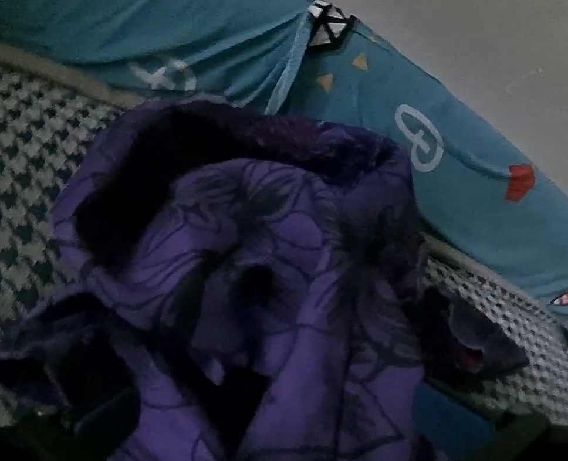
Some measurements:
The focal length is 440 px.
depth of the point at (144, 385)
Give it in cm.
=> 19.7 cm
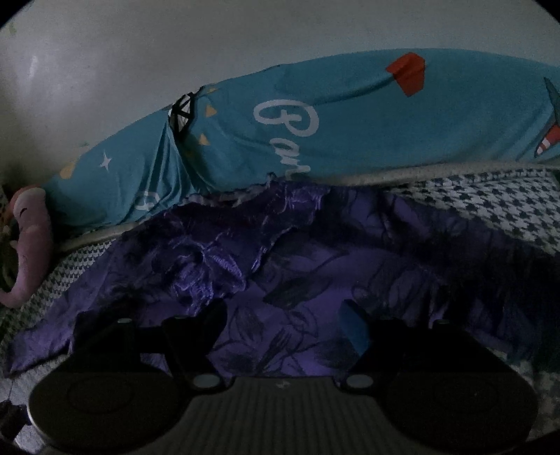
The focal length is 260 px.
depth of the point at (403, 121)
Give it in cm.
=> 28.1 cm
